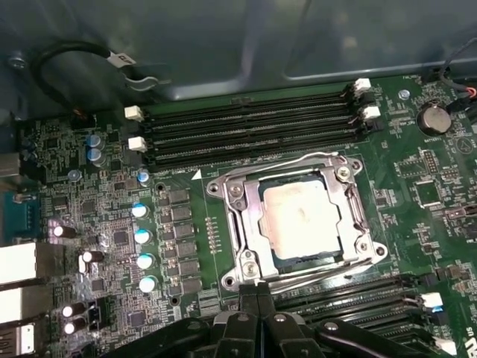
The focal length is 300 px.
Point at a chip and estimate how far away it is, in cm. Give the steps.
Location: (181, 212)
Opposite edges: (171, 214), (190, 212)
Size in pixels = √((190 - 171)² + (214 - 212)²) = 19 px
Actual size ≈ 1.1 cm
Depth = focal length × actual size / size in pixels = 300 × 1.1 / 19 = 17.4 cm
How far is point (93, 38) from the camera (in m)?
0.139
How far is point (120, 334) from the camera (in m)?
0.159
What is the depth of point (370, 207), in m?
0.189
